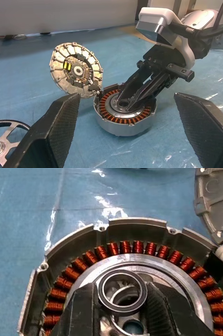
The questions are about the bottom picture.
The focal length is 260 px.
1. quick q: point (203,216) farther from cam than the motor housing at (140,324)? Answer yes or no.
yes
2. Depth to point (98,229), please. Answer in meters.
about 0.124 m
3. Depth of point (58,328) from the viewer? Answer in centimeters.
about 7.1 cm
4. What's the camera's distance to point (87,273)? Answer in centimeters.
about 11.2 cm
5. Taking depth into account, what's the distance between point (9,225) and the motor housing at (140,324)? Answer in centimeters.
about 11.8 cm
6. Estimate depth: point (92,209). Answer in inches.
about 7.0 in
